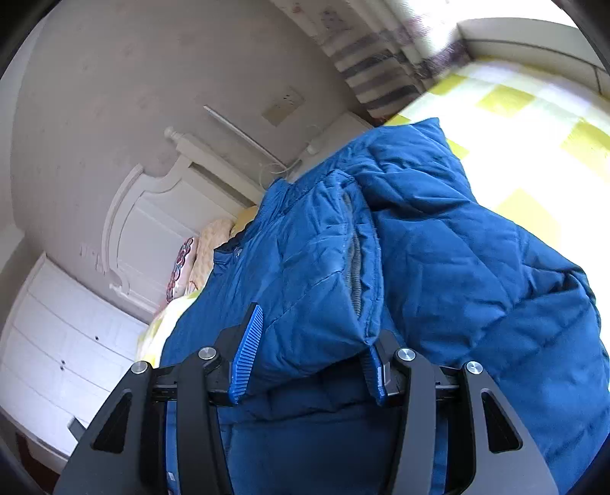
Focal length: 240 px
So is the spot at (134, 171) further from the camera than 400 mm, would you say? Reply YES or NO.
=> YES.
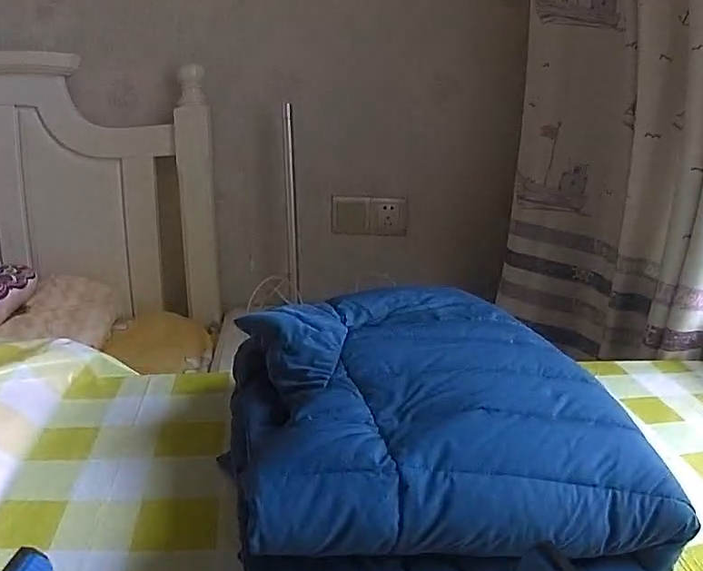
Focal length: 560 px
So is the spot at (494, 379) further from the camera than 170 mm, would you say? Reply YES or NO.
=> YES.
